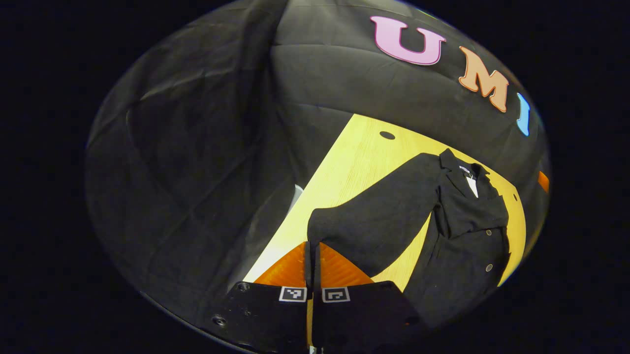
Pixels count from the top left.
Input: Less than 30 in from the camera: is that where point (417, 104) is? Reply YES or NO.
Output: YES
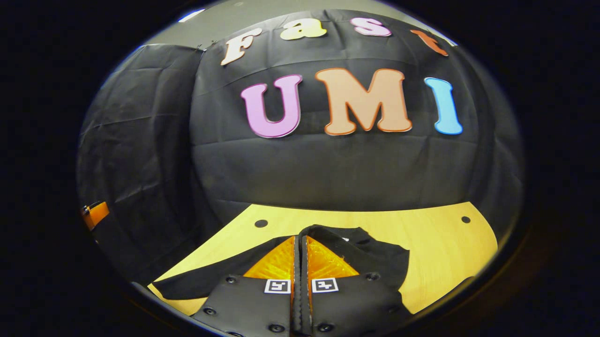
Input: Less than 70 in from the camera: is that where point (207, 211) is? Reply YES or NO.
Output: YES
